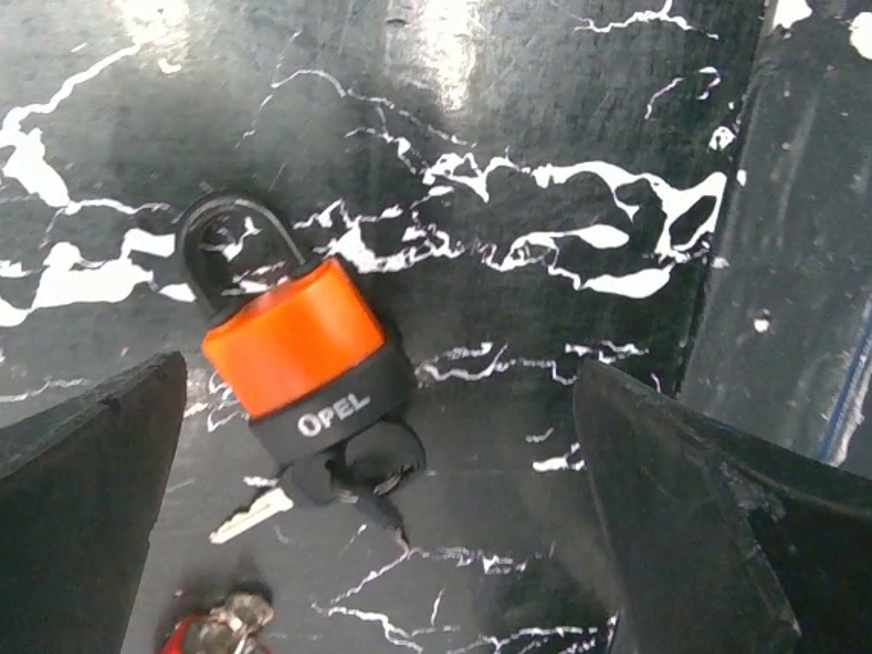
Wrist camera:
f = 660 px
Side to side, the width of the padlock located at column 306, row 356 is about 4.4 cm.
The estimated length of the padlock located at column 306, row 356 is 7.4 cm.
